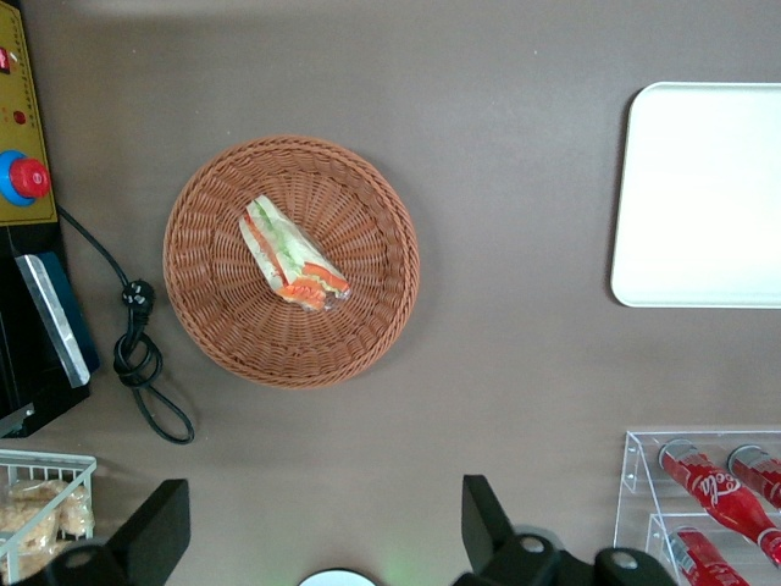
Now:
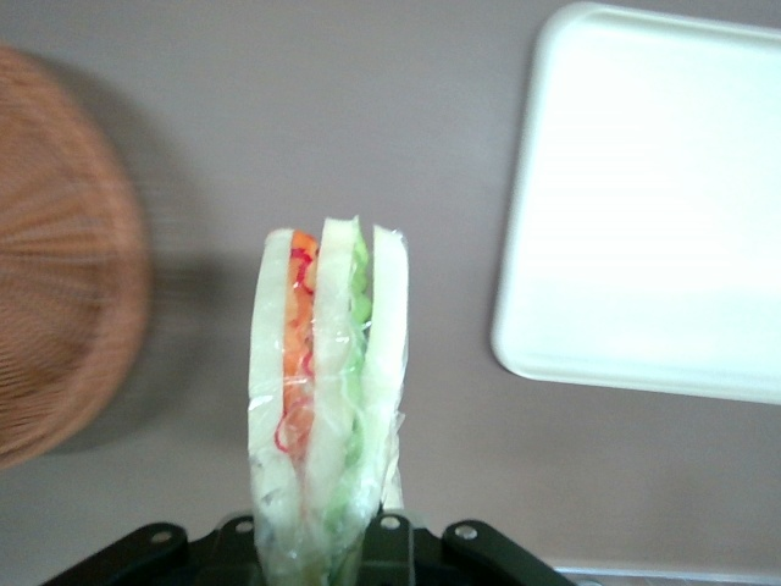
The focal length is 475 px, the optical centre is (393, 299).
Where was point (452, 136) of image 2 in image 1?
[580, 165]
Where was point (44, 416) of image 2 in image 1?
[361, 348]
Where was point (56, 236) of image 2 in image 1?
[358, 245]
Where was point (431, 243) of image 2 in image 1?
[569, 230]
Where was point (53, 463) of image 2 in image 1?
[347, 382]
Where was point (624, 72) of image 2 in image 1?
[683, 116]
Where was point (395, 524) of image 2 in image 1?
on the gripper
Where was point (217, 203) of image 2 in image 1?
[444, 218]
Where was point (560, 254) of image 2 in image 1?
[650, 229]
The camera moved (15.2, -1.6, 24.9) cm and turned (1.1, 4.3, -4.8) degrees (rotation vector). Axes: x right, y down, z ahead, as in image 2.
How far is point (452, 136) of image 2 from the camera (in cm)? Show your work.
In image 1: (580, 165)
Lens distortion: small
With the camera's turn undone = (580, 165) rotated by (-1.1, -4.3, 4.8) degrees = (549, 192)
Shift in x = 549 - 452 = 97 px
Pixels from centre = 549 - 393 = 156 px
Depth = (focal length · move right - pixels from centre · move ahead) / shift = (475 · 15.2 - 156 · 24.9) / 97 = (7220 - 3884.4) / 97 = 3335.6 / 97 = 34.4 cm
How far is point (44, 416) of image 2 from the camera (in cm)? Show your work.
In image 1: (361, 348)
Lens distortion: small
With the camera's turn undone = (361, 348) rotated by (-1.1, -4.3, 4.8) degrees = (320, 353)
Shift in x = 320 - 44 = 276 px
Pixels from centre = 320 - 393 = -73 px
Depth = (focal length · move right - pixels from centre · move ahead) / shift = (475 · 15.2 - (-73) · 24.9) / 276 = (7220 - (-1817.7)) / 276 = 9037.7 / 276 = 32.7 cm
